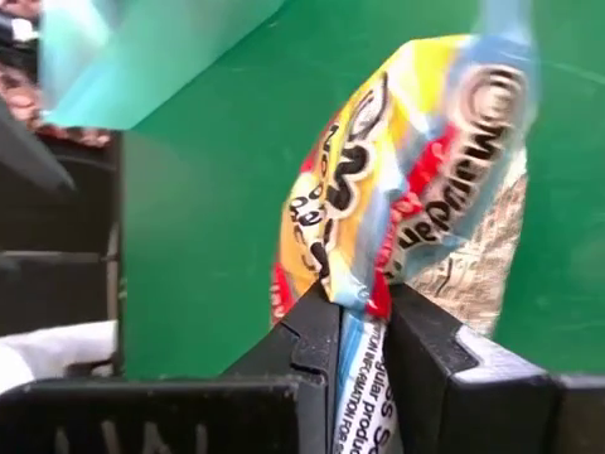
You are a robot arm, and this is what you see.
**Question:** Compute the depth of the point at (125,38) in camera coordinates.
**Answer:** approx. 27.6 cm

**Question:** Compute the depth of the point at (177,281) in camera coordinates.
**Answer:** approx. 31.6 cm

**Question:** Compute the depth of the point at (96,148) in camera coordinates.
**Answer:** approx. 257.0 cm

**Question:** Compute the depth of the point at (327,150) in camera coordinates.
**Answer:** approx. 10.0 cm

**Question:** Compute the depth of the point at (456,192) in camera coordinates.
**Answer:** approx. 8.4 cm

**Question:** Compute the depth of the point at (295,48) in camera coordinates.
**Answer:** approx. 24.2 cm

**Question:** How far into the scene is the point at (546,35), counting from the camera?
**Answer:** approx. 14.5 cm

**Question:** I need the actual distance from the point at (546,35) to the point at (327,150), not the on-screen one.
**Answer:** approx. 10.9 cm

